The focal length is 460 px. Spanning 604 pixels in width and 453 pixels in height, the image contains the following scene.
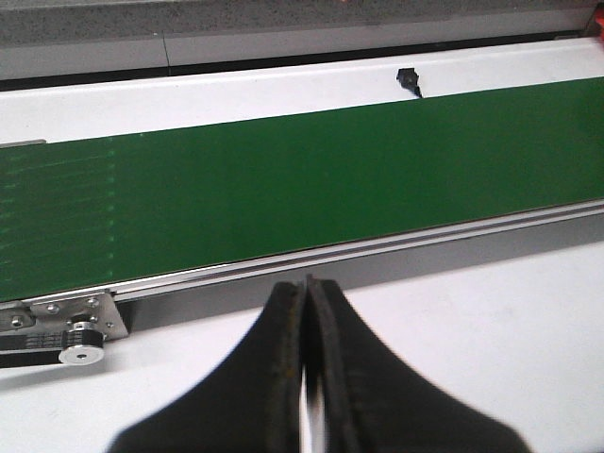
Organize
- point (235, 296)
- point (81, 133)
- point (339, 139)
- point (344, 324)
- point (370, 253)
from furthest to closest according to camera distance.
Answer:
point (81, 133), point (339, 139), point (235, 296), point (370, 253), point (344, 324)

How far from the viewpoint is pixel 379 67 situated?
1.985ft

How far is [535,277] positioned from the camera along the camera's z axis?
1.337 feet

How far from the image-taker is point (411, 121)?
1.406 ft

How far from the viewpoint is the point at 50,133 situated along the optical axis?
497mm

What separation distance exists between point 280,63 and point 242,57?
0.165 ft

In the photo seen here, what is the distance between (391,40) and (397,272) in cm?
34.5

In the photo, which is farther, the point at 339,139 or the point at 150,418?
the point at 339,139

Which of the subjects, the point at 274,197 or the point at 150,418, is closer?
the point at 150,418

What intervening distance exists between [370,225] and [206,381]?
11.18 inches

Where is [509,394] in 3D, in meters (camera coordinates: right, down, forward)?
(0.151, 0.139, 0.342)

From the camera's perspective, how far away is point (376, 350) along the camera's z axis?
83 millimetres

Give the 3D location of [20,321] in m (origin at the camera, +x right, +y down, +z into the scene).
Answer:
(-0.182, 0.075, 0.301)

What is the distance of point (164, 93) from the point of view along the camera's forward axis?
549 millimetres

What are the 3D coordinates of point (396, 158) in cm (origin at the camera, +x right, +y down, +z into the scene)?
(8.1, -4.1, 39.7)

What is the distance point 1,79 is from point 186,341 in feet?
1.325

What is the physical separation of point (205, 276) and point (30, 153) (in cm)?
19.0

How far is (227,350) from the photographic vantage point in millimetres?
353

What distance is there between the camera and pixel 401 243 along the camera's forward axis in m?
0.354

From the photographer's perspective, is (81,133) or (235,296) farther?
(81,133)

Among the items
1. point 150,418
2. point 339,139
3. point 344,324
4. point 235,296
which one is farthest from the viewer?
point 339,139

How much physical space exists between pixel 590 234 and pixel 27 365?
0.479 meters

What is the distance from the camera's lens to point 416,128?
42.2 centimetres
